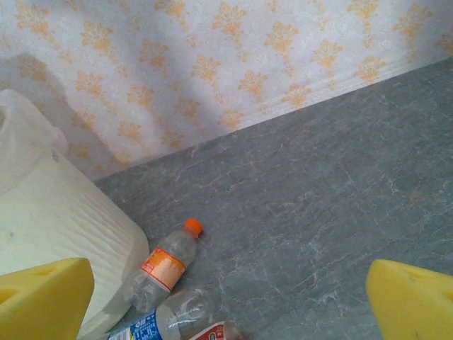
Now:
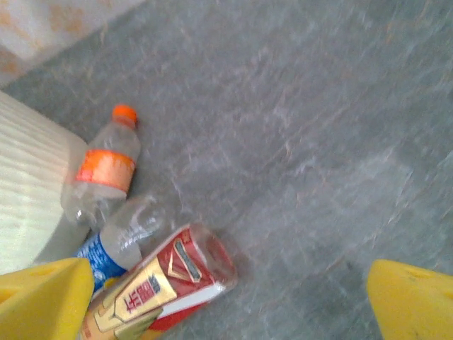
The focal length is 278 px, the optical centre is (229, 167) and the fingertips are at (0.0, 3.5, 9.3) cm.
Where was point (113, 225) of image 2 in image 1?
[165, 306]
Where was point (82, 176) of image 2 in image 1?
[145, 267]
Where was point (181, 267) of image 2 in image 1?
out of view
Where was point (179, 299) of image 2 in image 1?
out of view
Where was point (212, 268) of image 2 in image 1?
out of view
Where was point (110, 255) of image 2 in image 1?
[159, 330]
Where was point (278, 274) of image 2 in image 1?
out of view
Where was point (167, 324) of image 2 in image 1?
out of view
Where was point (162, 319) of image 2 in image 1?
out of view
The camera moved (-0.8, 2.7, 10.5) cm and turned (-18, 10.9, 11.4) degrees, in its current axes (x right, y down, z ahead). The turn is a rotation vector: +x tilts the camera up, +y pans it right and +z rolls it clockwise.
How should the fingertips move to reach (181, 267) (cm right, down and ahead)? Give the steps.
In image 1: out of view, so can't triangulate
Estimated depth ≈ 23.1 cm
Right of the camera = (x - centre x) × depth / focal length = (181 - 229) × 23.1 / 278 = -4.0 cm
Down from the camera = (y - centre y) × depth / focal length = (267 - 167) × 23.1 / 278 = 8.3 cm
Offset = (right, down, depth) - fingertips = (-4.0, 8.3, 23.1) - (0.0, 3.5, 9.3) = (-4.0, 4.8, 13.8) cm
Between the fingers? no
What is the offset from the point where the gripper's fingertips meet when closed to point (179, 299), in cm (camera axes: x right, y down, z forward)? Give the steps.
In image 1: out of view, so can't triangulate
Estimated depth ≈ 22.6 cm
Right of the camera ≈ -4.1 cm
Down from the camera ≈ 10.9 cm
Offset = (right, down, depth) - fingertips = (-4.1, 10.9, 22.6) - (0.0, 3.5, 9.3) = (-4.1, 7.4, 13.3) cm
Between the fingers? no
